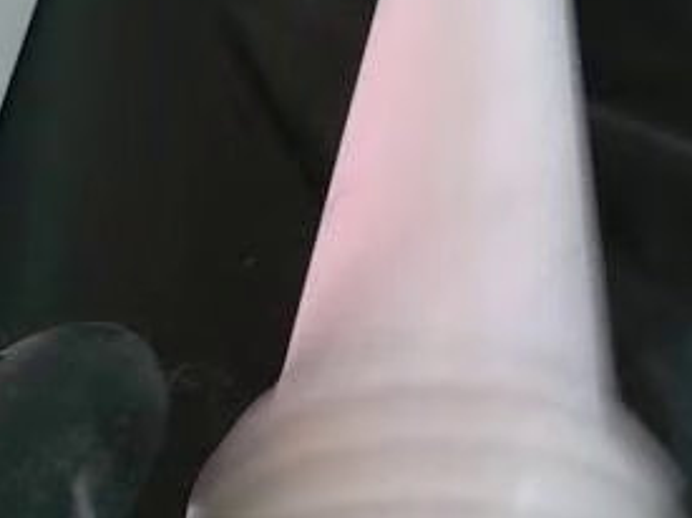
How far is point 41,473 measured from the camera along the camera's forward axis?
0.074m

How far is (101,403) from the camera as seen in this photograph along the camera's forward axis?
0.086 metres

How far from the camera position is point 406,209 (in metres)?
0.117

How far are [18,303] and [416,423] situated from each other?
0.380 ft

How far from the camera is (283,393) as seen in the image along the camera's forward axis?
9.5 cm

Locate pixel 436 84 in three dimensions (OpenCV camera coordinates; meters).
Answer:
(0.012, -0.023, 0.136)

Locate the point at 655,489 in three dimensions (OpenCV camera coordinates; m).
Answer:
(0.027, 0.020, 0.088)

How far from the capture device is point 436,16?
146 millimetres

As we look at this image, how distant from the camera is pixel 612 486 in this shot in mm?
84

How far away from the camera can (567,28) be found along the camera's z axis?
148 millimetres

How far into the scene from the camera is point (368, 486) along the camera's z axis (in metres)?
0.080

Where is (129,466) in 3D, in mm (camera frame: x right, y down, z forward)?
(-19, 18, 89)

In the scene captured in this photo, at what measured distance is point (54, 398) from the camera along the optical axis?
0.081 metres
